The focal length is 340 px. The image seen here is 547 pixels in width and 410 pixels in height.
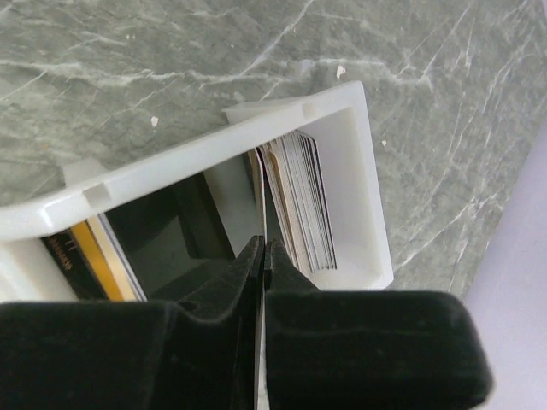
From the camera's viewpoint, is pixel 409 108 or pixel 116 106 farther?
pixel 409 108

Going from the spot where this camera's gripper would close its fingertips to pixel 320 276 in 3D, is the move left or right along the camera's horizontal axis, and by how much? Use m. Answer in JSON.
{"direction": "right", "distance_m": 0.030}

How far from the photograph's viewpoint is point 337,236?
0.695 feet

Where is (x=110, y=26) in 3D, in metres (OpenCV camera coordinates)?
(-0.084, -0.087, 0.165)

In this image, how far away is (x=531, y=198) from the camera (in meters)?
0.487

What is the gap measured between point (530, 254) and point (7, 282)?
559 mm

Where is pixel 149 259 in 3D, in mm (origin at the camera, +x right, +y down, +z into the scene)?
(-76, 33, 195)

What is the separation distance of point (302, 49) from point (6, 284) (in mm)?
207

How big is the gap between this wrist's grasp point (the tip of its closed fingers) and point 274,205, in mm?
69

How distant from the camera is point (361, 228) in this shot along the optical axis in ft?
0.628

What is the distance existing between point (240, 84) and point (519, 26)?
0.362 metres

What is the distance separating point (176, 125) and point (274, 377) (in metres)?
0.183

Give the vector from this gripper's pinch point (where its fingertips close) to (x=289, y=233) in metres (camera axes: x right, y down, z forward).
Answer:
(0.009, 0.003, 0.069)

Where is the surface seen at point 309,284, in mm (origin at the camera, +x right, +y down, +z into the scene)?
(8, 22, 90)

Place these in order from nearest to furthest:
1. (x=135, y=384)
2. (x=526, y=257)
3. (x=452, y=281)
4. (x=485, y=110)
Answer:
(x=135, y=384)
(x=485, y=110)
(x=452, y=281)
(x=526, y=257)

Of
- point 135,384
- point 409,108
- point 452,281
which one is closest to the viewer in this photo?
point 135,384

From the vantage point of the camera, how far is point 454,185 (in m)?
0.368

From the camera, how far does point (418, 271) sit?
362 mm

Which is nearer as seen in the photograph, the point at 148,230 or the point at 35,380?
the point at 35,380

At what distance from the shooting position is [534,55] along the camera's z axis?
0.408 m

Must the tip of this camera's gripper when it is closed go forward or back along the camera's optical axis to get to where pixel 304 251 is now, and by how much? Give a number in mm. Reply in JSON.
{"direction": "forward", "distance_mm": 70}

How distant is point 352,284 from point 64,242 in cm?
16.2

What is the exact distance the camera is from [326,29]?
23.5cm

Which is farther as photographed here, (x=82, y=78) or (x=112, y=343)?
(x=82, y=78)

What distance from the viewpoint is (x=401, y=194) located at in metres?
0.319

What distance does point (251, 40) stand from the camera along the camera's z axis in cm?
20.6
